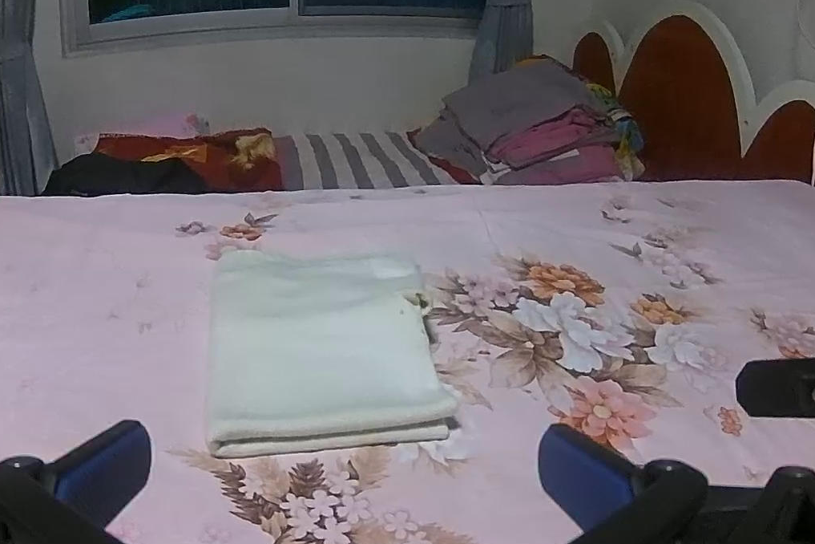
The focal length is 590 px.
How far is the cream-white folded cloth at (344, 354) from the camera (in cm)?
47.1
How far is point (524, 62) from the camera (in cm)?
203.7
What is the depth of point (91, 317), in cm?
53.8
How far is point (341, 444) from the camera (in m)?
0.411
